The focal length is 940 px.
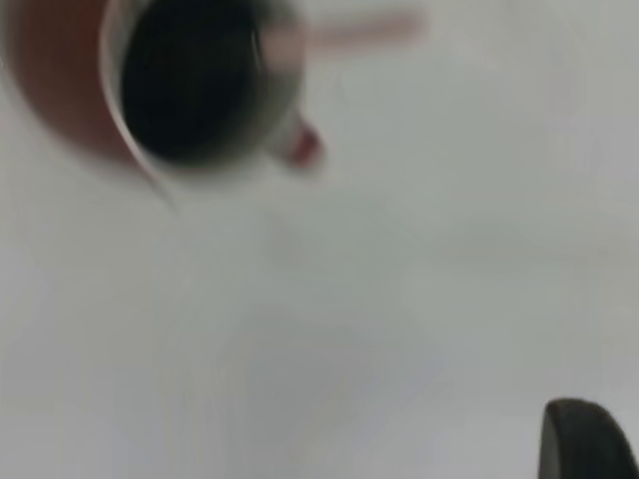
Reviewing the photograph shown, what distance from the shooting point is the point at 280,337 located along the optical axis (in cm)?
49.2

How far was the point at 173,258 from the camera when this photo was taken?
0.442m

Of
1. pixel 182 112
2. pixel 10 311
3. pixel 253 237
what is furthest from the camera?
pixel 253 237

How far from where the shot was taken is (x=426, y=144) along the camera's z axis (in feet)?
1.704

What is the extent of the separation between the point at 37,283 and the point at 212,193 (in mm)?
88

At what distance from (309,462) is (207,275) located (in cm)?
13.8

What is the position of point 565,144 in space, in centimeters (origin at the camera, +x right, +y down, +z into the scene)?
(15.4, -6.0, 58.8)

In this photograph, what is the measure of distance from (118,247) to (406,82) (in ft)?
0.580

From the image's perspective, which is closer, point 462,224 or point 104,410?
point 104,410

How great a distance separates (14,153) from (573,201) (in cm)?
36.2

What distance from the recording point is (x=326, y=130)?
0.475m

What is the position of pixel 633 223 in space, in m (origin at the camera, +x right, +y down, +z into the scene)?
(0.218, -0.011, 0.651)

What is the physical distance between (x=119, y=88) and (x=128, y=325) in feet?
0.478

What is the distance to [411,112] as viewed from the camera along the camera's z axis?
1.661 ft

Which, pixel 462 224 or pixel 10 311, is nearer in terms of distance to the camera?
pixel 10 311

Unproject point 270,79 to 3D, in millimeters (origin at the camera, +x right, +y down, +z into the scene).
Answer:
(-18, -60, 357)

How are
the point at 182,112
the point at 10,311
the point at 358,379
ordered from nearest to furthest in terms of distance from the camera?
the point at 182,112 → the point at 10,311 → the point at 358,379

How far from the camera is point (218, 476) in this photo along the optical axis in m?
0.491

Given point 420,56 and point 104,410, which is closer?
point 104,410

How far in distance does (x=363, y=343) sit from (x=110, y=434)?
151 mm

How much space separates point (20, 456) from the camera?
1.388ft

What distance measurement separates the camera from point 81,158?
403mm

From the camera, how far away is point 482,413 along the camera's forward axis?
60.6 centimetres
